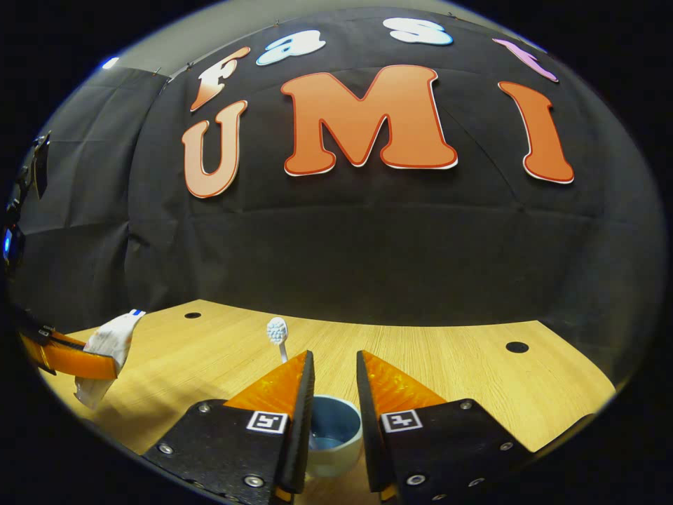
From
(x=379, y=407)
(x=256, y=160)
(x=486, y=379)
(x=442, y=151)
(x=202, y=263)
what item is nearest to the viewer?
(x=379, y=407)

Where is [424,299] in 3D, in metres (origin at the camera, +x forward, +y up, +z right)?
(0.477, -0.120, 0.202)

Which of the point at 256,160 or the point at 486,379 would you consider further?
the point at 256,160

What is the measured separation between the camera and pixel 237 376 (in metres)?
0.297

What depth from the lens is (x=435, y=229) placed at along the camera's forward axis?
1.413 feet

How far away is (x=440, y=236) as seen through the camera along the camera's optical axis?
0.431 m

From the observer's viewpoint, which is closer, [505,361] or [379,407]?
[379,407]

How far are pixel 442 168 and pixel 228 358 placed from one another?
0.597m

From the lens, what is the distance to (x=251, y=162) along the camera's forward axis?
53.7cm

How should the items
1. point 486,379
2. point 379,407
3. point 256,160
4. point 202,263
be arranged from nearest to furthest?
point 379,407, point 486,379, point 256,160, point 202,263

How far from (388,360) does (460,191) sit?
39.6 cm

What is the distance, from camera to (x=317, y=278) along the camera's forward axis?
558 millimetres

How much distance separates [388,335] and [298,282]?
0.275m

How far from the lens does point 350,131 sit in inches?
16.89

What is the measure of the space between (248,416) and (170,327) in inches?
23.89

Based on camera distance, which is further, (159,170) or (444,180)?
(159,170)

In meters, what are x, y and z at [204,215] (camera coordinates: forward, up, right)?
(0.648, 0.142, -0.438)

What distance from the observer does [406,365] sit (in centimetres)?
33.7

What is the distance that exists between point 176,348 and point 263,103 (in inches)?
29.16

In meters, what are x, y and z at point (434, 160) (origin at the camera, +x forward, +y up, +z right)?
(0.386, 0.210, 0.198)

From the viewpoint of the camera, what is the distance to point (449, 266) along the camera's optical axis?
17.30 inches

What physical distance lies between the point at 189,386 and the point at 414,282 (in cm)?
50.5

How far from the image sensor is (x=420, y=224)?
0.440 metres
